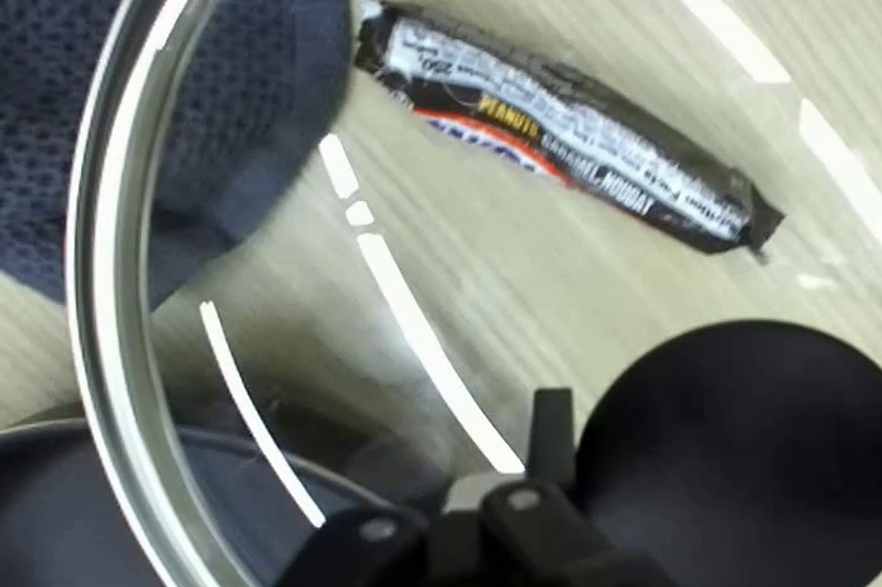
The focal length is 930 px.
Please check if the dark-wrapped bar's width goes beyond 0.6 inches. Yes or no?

Yes

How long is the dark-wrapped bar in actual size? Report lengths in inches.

5.4

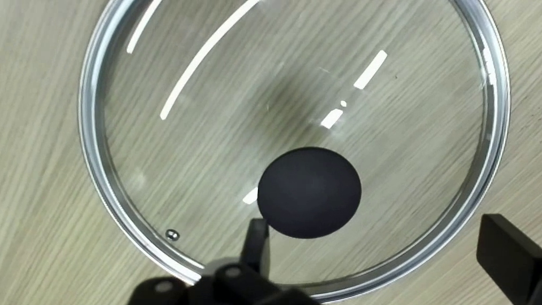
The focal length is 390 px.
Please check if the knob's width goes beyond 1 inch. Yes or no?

Yes

